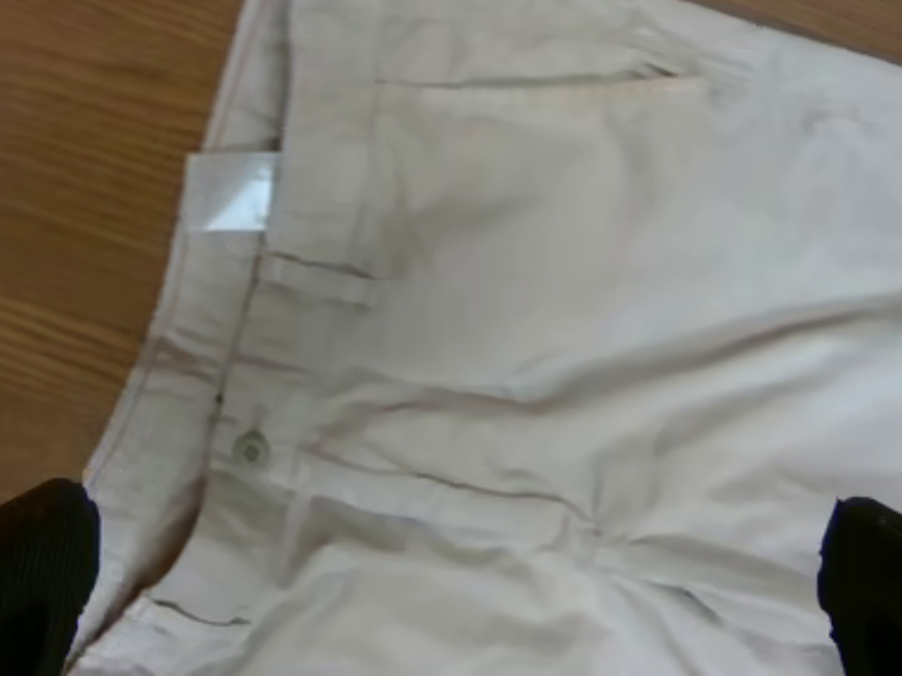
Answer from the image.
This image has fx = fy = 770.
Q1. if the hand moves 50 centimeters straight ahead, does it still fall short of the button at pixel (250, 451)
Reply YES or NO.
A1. NO

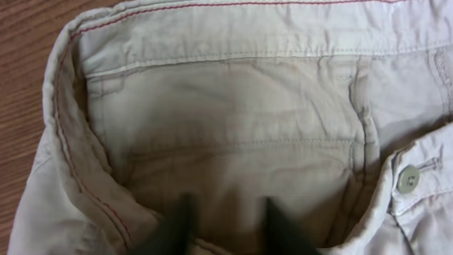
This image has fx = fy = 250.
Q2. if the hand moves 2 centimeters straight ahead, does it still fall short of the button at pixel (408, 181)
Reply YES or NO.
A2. YES

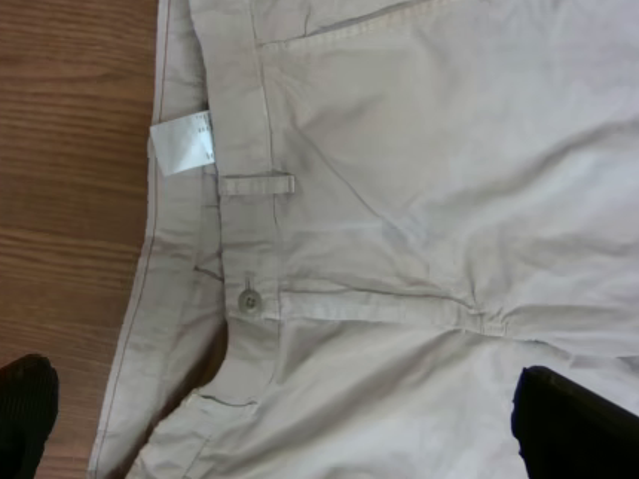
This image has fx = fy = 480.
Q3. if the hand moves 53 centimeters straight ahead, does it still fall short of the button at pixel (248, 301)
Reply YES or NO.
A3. NO

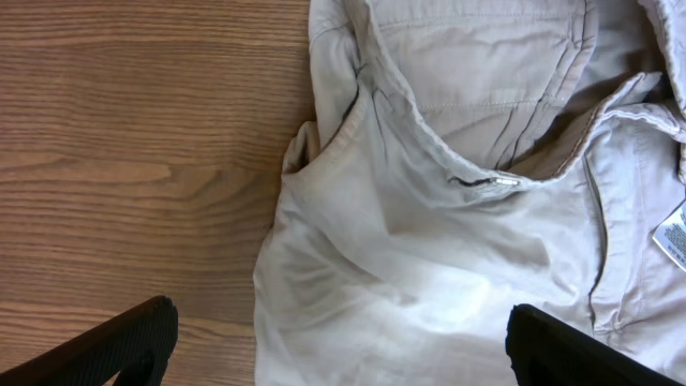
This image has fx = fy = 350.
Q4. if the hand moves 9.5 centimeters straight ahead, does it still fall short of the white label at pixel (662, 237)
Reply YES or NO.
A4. YES

